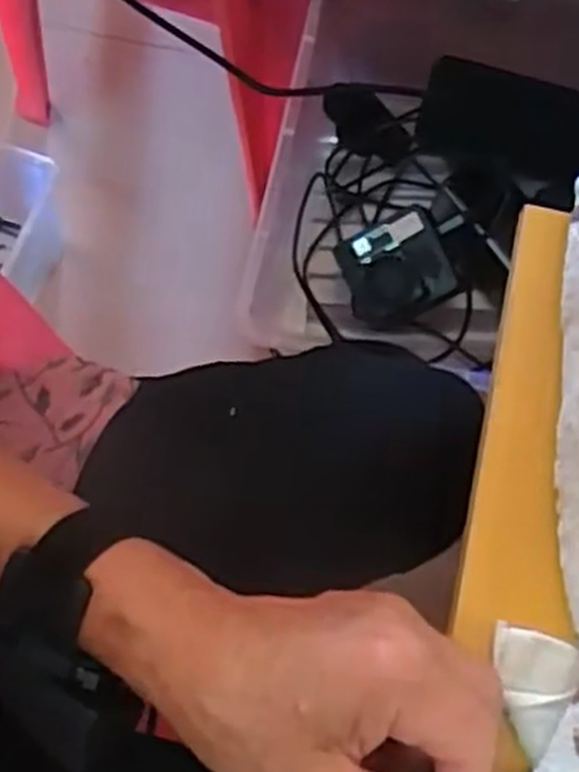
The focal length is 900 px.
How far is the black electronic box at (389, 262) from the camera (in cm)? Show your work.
Edges: (350, 305), (452, 262)
True span ≈ 8.3 cm
Span in pixels = √((452 - 350)² + (305 - 262)²) = 111 px
Depth = focal length · true span / span in pixels = 900 · 8.3 / 111 = 67.3 cm
